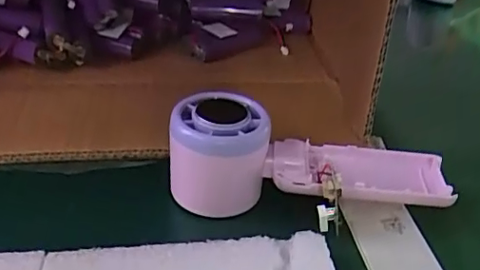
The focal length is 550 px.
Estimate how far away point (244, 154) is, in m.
0.30
